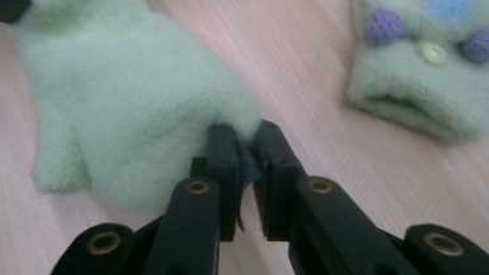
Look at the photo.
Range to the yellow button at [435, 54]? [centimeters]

12.0

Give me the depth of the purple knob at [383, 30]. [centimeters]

12.1

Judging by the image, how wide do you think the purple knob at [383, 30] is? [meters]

0.014

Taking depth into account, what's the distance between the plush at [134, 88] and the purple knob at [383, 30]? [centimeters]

10.8

